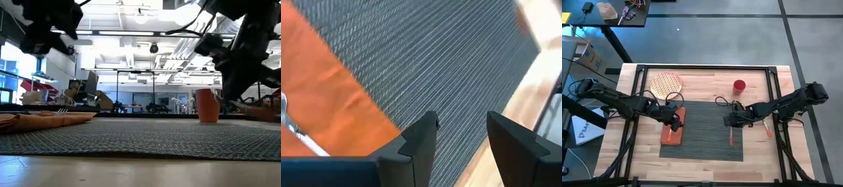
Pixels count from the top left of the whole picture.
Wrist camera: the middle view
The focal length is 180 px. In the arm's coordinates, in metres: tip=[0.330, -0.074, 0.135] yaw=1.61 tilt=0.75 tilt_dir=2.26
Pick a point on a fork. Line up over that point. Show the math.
Fork: pixel (286, 122)
Going straight down, the gripper lands at: (385, 111)
Offset right in the image ≈ -0.093 m
Offset up in the image ≈ -0.009 m
Image right, in the arm's axes = (cos(yaw), sin(yaw)) = (cos(1.61), sin(1.61)) = (-0.039, 0.999)
Image up, in the arm's axes = (-sin(yaw), cos(yaw)) = (-0.999, -0.039)
Move = offset right · image right + offset up · image up = -0.093 · (-0.039, 0.999) + (-0.009) · (-0.999, -0.039) = (0.013, -0.093) m
Target = tip + move = (0.330, -0.074) + (0.013, -0.093) = (0.343, -0.167) m
Length of the move = √(0.013² + (-0.093)²) = 0.094 m
Lined up to begin with (within 0.02 m)? 0.094 ≥ 0.02, so no
